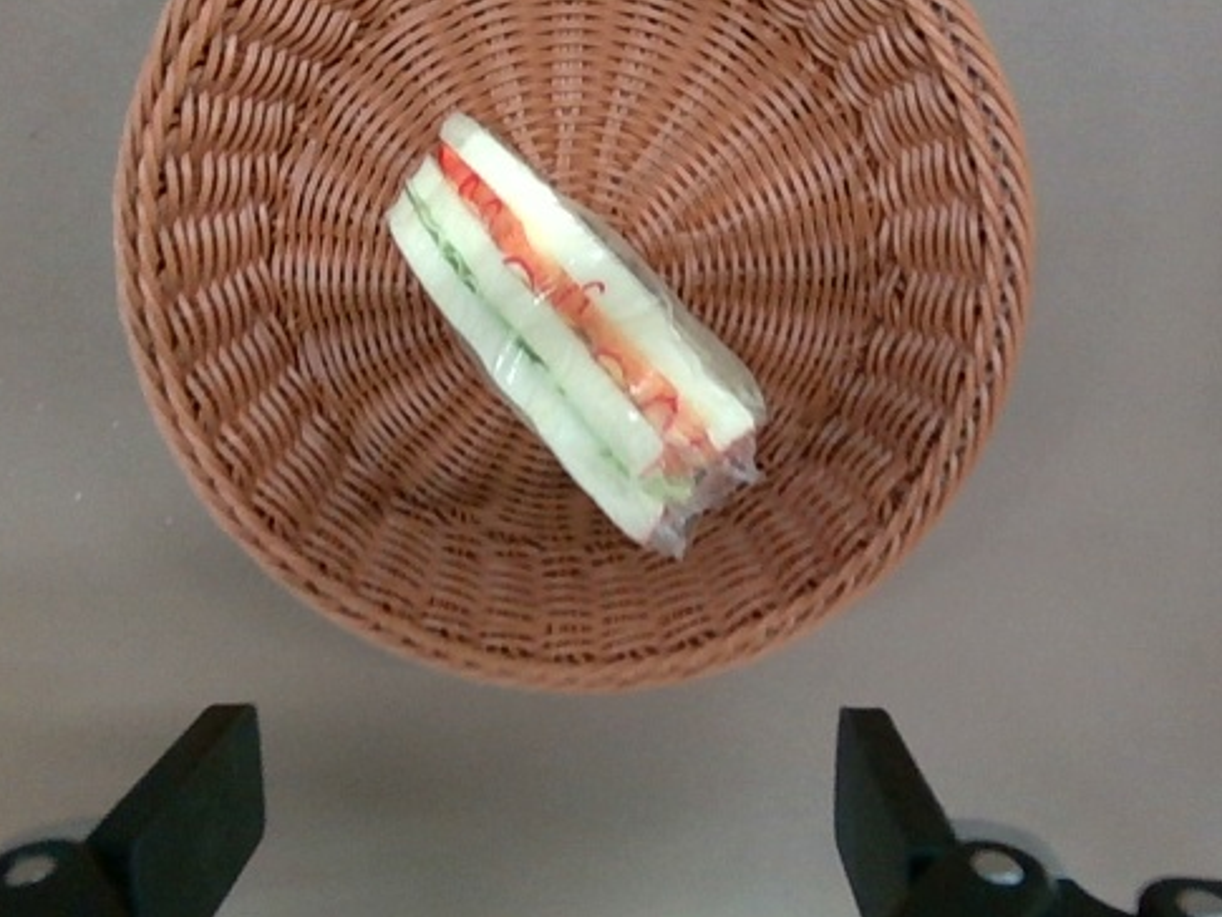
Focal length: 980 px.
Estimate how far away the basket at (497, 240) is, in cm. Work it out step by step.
Actual size ≈ 28.6 cm
Endpoints: (117, 240), (1029, 240)
Size in pixels = 1029 − 117 = 912 px
Depth = focal length × actual size ÷ size in pixels = 980 × 28.6 ÷ 912 = 30.7 cm
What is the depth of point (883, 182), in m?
0.342
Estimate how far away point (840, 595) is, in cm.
35.0
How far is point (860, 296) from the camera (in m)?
0.358
